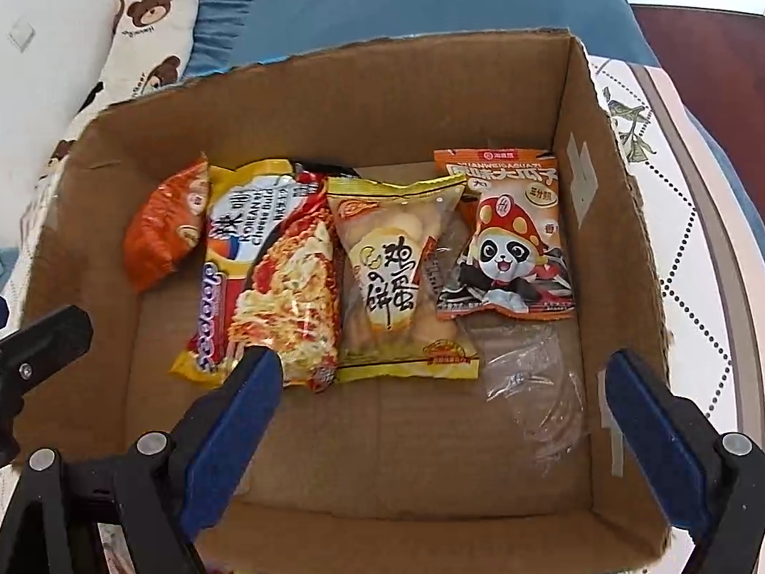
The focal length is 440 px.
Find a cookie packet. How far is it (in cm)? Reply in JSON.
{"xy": [388, 226], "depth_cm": 25.5}
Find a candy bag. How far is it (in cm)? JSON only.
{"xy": [510, 268], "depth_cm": 24.6}
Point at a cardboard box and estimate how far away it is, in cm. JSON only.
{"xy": [380, 483], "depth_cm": 21.7}
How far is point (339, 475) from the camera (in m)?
0.22
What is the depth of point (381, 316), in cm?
23.6
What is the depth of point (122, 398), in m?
0.25
